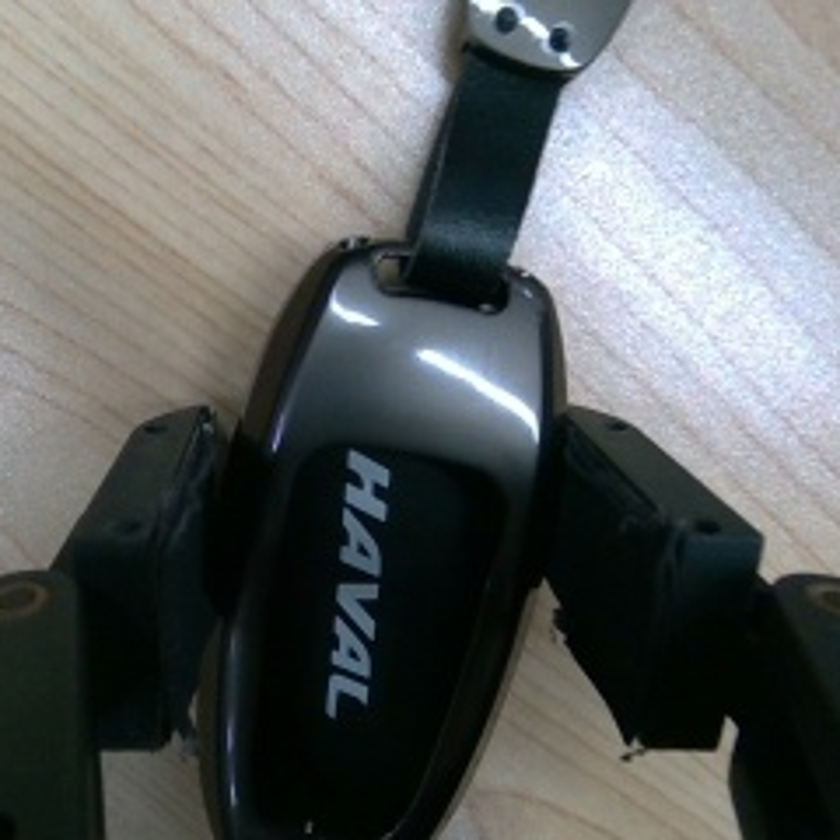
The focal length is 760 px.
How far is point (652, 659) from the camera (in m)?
0.070
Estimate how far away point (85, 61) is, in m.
0.100
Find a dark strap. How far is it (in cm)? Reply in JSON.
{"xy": [505, 99], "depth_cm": 9.5}
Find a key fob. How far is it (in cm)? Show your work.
Location: (376, 561)
Endpoints: (218, 529), (541, 569)
Size in the image = √((541 − 218)² + (569 − 529)²) = 325 px
Actual size ≈ 3.6 cm
Distance from the camera = focal length × actual size ÷ size in the image = 760 × 3.6 ÷ 325 = 8.4 cm
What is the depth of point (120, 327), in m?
0.107
